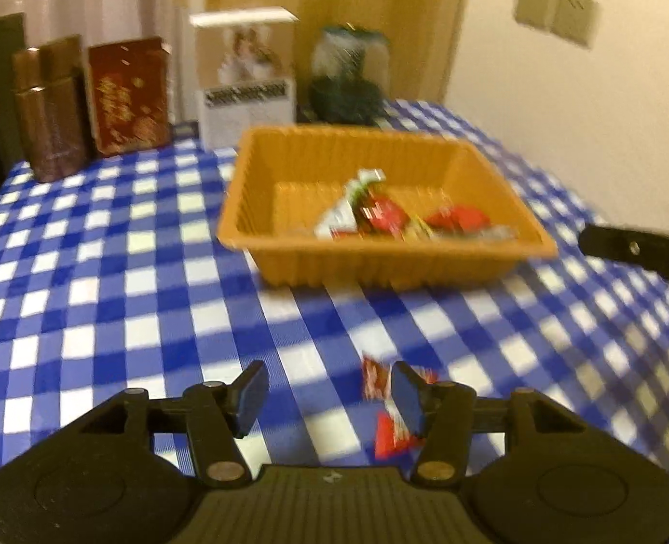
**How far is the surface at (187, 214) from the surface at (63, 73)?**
Approximately 28.0 cm.

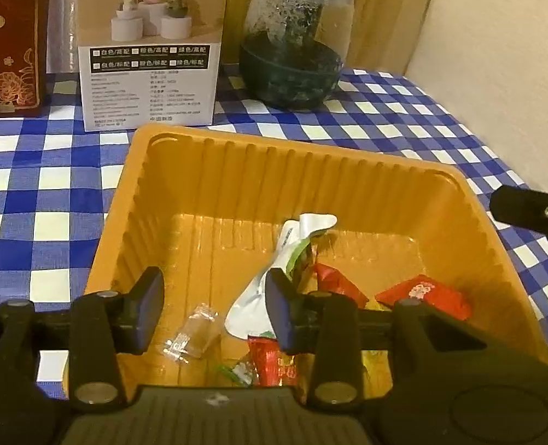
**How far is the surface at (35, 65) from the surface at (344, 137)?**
Approximately 34.1 cm.

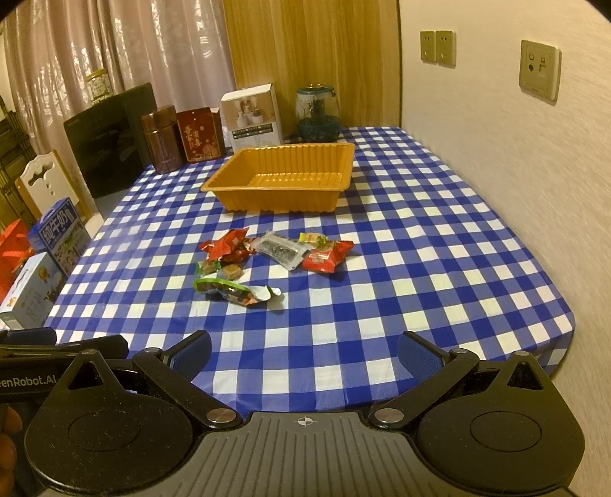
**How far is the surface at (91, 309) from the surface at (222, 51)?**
Approximately 152.5 cm.

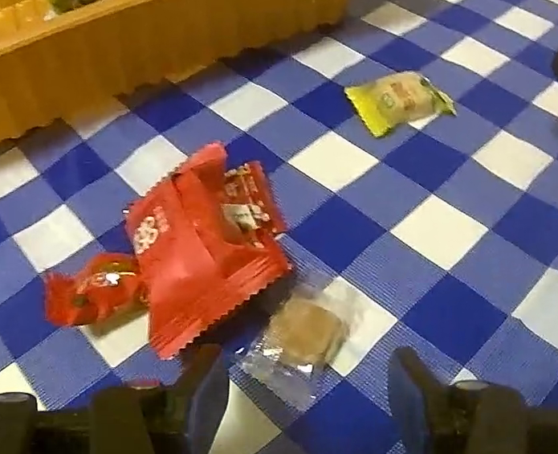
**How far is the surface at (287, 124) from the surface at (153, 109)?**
Approximately 6.8 cm.

